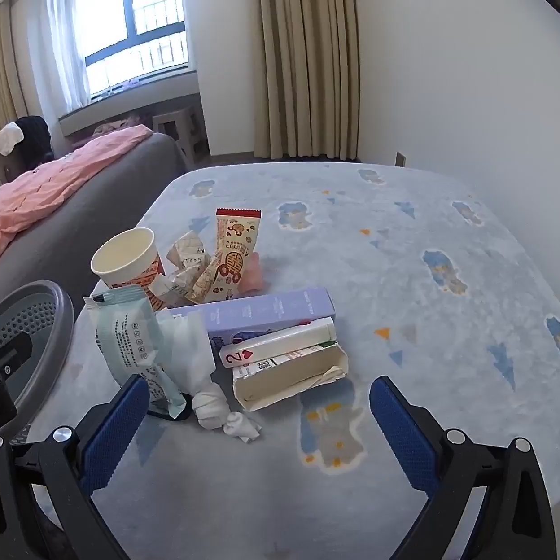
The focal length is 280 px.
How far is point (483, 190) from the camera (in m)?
0.530
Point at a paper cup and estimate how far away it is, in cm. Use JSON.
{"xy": [141, 262], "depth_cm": 22.9}
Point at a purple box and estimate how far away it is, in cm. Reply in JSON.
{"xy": [236, 321], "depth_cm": 21.7}
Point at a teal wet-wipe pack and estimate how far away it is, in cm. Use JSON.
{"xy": [129, 337], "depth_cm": 15.6}
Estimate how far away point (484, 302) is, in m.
0.254
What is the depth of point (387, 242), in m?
0.343
